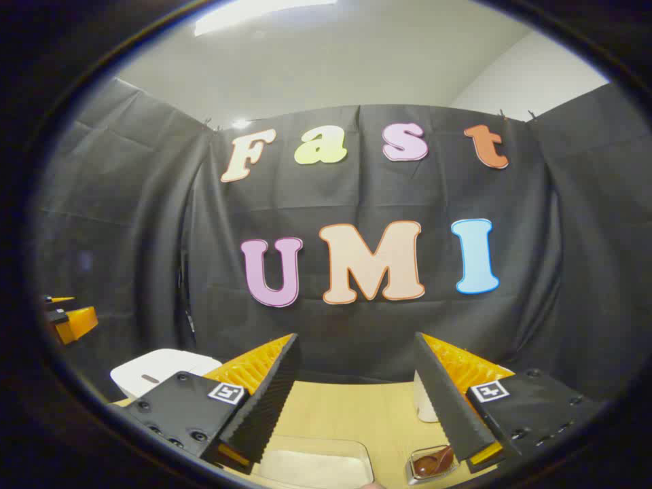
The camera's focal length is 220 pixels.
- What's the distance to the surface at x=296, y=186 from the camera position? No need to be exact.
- 90 centimeters
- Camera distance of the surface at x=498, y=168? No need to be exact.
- 71 centimeters
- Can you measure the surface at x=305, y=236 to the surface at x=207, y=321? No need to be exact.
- 64 centimeters
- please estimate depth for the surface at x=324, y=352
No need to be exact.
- 79 centimeters
